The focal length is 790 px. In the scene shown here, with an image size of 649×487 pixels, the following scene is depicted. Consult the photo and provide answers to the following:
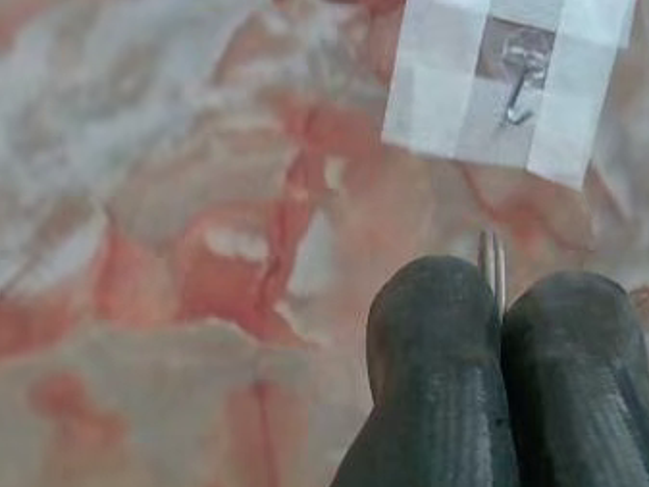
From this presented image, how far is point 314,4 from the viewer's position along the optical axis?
27.7cm

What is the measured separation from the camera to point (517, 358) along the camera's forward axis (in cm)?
8.1

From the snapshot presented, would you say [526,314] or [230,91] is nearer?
[526,314]

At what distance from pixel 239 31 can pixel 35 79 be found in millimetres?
66

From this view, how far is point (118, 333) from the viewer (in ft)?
0.99

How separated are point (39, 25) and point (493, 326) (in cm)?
21.3

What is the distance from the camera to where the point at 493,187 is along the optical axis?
1.076 ft

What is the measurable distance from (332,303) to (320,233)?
3.2 centimetres

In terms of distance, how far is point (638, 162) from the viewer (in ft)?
1.14

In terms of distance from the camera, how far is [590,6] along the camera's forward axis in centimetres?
31.0

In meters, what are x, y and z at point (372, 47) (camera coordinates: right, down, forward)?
(0.019, -0.072, 0.289)

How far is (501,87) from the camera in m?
0.31

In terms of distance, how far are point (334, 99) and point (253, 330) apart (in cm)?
9.8

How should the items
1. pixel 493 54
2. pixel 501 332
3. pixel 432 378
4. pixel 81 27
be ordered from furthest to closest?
pixel 493 54
pixel 81 27
pixel 501 332
pixel 432 378

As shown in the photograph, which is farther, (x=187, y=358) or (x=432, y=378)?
(x=187, y=358)

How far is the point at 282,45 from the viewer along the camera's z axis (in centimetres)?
27.9

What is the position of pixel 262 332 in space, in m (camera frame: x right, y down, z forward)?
(-0.024, 0.036, 0.320)

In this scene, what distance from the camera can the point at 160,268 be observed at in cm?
29.7

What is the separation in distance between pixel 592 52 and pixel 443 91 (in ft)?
0.23

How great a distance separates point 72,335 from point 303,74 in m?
0.13

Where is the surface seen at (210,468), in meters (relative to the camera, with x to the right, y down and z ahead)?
(-0.047, 0.096, 0.336)

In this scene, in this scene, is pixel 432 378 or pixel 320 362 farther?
pixel 320 362

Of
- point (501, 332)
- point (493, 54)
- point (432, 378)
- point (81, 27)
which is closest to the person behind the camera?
point (432, 378)
